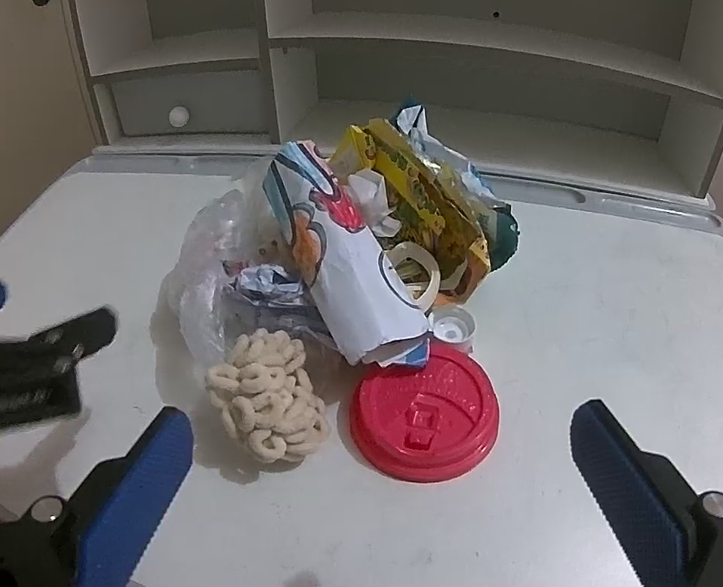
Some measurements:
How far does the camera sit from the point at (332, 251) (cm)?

24.8

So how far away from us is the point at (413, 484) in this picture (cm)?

22.6

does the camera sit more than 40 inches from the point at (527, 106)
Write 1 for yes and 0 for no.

0

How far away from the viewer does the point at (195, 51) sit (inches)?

18.3

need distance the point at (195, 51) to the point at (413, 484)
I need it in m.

0.500

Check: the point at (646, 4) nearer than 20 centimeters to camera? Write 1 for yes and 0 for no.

0

